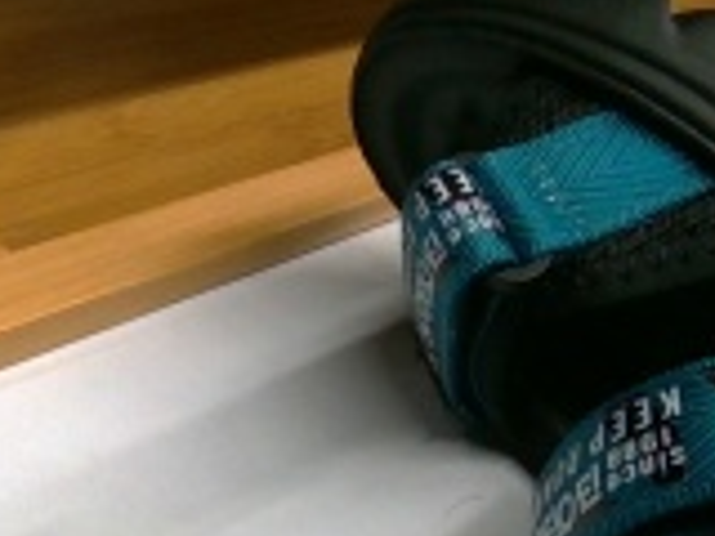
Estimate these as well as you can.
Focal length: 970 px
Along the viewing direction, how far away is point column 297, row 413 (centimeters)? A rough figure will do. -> Point column 297, row 413 sits about 19 centimeters away.
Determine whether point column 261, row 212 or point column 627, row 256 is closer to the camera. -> Point column 627, row 256 is closer to the camera.
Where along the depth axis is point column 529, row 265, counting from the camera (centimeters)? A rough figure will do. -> Roughly 15 centimeters.
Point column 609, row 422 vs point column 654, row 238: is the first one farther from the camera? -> No
